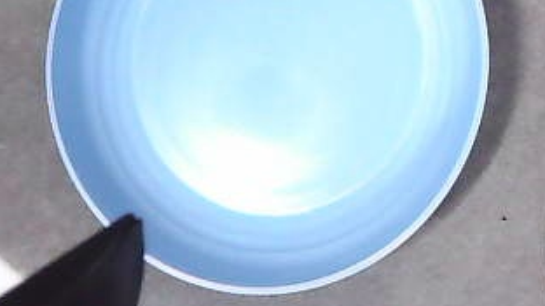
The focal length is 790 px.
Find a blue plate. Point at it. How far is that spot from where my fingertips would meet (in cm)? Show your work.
Where the fingertips would meet: at (348, 239), depth ≈ 12.3 cm
Blue plate: at (268, 60), depth ≈ 36.4 cm
Ahead = object depth - fingertip depth = 36.4 - 12.3 = 24.1 cm
Right of the fingertips ≈ -3.5 cm
Down from the fingertips ≈ -2.5 cm
Distance = √(ahead² + right² + down²) = √(24.1² + (-3.5)² + (-2.5)²) = 24.5 cm
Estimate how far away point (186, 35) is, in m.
0.37
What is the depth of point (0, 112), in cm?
39.1
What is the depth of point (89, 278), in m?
0.10
